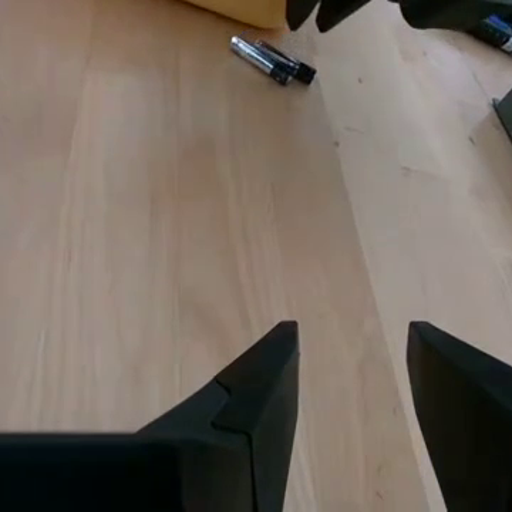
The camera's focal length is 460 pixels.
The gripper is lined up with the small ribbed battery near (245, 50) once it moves 0.052 metres to the left and 0.077 metres up.
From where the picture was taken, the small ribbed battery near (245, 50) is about 0.290 metres away.
